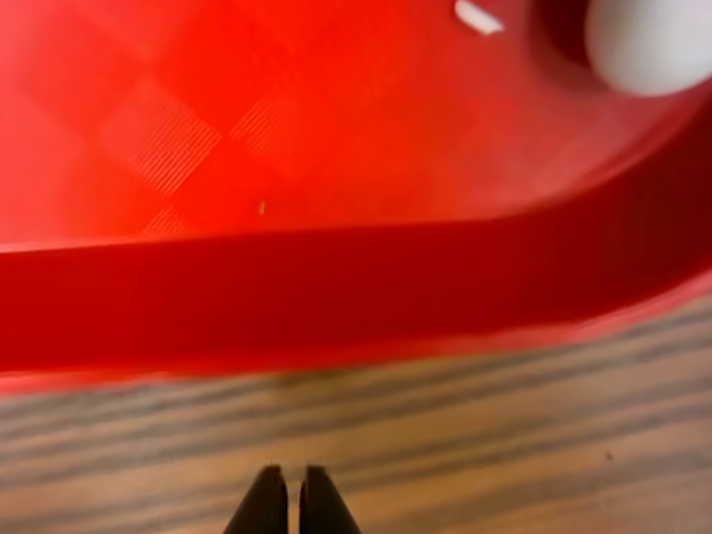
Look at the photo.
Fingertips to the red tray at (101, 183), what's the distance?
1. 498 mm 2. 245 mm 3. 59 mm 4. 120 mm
3. 59 mm
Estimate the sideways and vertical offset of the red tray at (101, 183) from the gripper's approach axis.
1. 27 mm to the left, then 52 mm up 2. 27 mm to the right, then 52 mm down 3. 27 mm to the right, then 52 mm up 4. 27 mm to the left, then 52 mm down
1. 27 mm to the left, then 52 mm up
